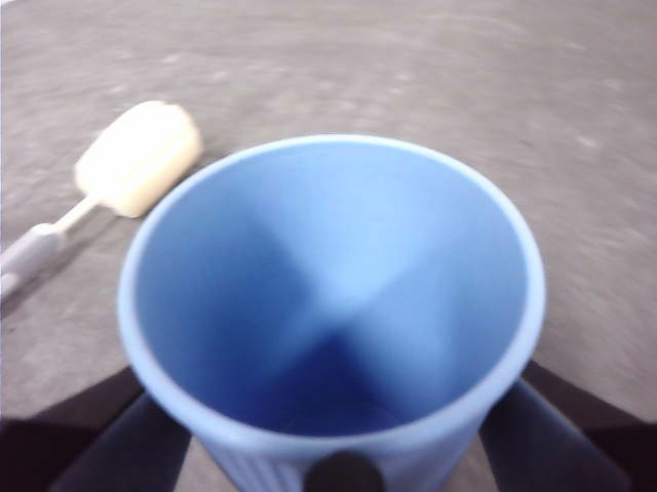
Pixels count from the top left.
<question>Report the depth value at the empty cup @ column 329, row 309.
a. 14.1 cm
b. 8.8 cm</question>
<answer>a. 14.1 cm</answer>
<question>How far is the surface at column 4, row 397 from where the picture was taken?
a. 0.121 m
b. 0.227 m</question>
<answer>b. 0.227 m</answer>
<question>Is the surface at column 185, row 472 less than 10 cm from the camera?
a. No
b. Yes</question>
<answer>a. No</answer>
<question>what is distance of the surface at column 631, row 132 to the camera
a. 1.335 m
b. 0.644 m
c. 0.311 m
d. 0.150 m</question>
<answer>c. 0.311 m</answer>
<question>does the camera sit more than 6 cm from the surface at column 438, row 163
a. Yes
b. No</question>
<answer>a. Yes</answer>
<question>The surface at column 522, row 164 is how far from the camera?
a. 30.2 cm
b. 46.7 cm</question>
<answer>a. 30.2 cm</answer>
